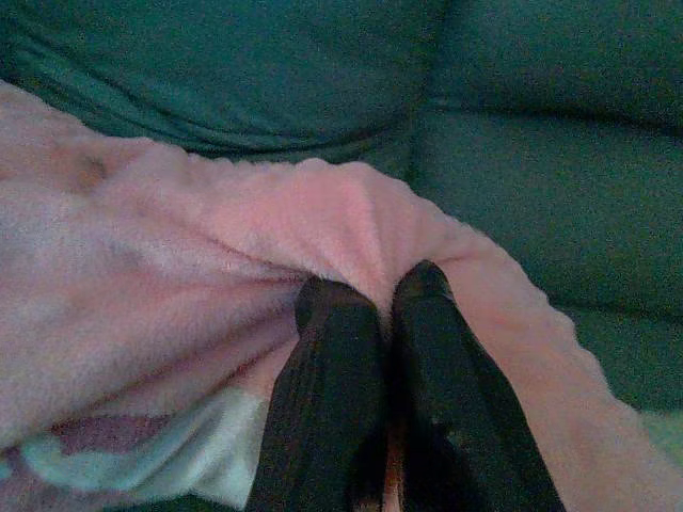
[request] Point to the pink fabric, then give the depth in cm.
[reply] (215, 266), 9.9 centimetres
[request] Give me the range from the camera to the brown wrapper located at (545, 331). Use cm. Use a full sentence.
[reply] I don't see any brown wrapper in this image.
